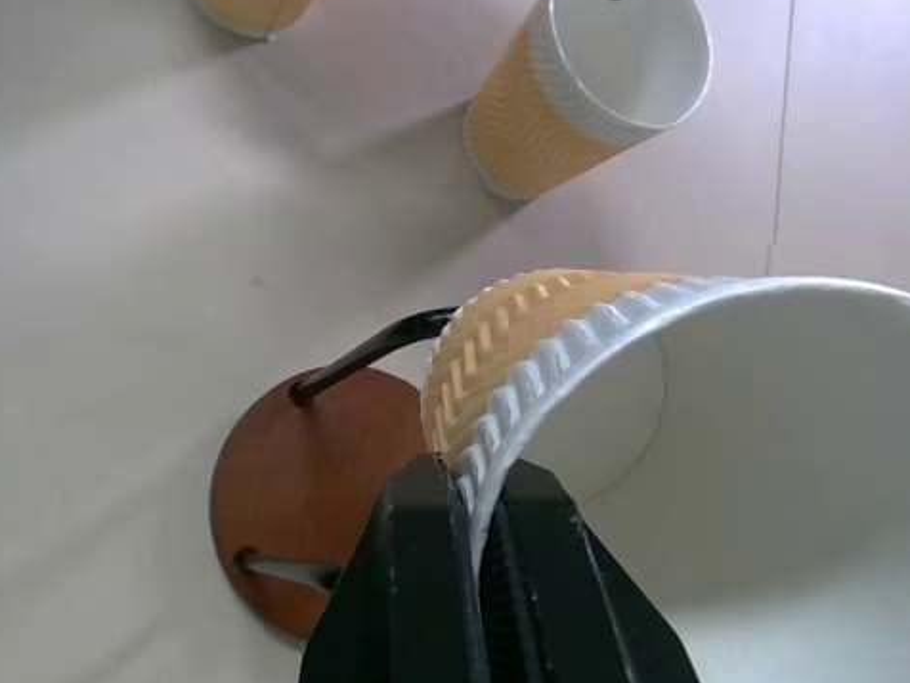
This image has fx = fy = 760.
1. i wonder if the tan ribbed paper cup at column 541, row 121 is wider than 31 mm
Reply YES or NO.
YES
2. How big is the tan ribbed paper cup at column 541, row 121 along its longest side? (in millimetres)
101 mm
